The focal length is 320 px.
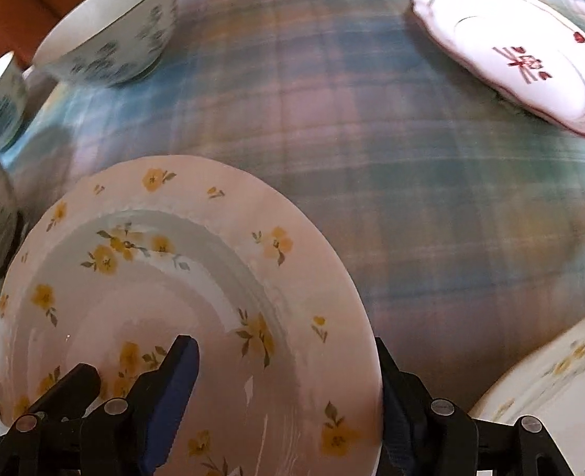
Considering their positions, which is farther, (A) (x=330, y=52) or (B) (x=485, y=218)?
(A) (x=330, y=52)

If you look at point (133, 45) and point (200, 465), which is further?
point (133, 45)

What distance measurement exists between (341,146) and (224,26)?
0.522ft

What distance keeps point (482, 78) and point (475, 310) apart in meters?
0.112

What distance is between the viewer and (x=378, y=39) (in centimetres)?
18.6

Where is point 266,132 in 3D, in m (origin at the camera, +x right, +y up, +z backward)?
(-0.014, 0.057, -0.168)

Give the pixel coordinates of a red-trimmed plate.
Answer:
[526,54]

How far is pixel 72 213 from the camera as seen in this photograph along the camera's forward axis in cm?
12.8

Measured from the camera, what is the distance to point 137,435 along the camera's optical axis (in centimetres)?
6.0

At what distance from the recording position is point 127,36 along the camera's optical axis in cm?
15.1

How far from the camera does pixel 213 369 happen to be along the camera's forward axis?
0.375 ft

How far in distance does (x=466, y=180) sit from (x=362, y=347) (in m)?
0.105

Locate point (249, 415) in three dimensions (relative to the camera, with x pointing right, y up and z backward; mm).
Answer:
(-16, -65, -105)

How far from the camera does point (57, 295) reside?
0.129 meters

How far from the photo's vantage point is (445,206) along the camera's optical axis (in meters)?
0.139

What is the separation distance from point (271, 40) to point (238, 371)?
0.210m

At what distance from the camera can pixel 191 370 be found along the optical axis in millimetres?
101

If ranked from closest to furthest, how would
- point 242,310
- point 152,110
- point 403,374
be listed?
1. point 403,374
2. point 242,310
3. point 152,110
